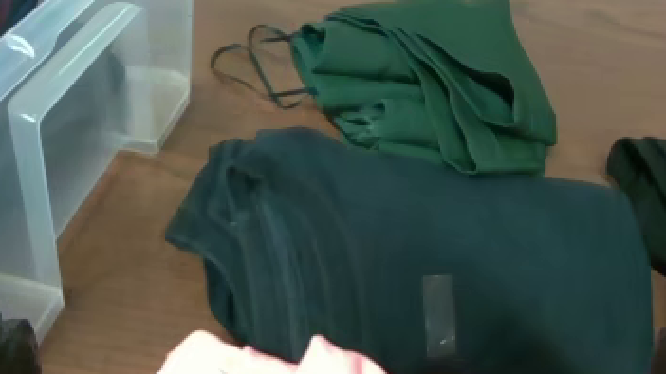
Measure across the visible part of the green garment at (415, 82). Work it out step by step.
Real size ~ 13.7 cm
Edges: (304, 82), (539, 82)
Size in pixels = 539 - 304 = 235 px
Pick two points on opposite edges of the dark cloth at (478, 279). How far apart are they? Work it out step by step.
Real size ~ 21.5 cm
Edges: (173, 221), (650, 312)
Size in pixels = sqrt((650 - 173)**2 + (312 - 221)**2) = 486 px
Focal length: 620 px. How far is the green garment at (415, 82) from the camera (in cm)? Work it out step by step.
Distance = focal length * real size / size in pixels = 620 * 13.7 / 235 = 36.1 cm
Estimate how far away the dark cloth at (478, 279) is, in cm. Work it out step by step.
Distance = focal length * real size / size in pixels = 620 * 21.5 / 486 = 27.4 cm
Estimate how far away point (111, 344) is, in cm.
25.9
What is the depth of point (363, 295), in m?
0.25
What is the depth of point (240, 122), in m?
0.38
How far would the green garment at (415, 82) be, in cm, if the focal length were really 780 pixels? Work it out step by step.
Distance = focal length * real size / size in pixels = 780 * 13.7 / 235 = 45.5 cm
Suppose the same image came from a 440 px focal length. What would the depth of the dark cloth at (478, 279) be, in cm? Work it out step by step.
Distance = focal length * real size / size in pixels = 440 * 21.5 / 486 = 19.5 cm
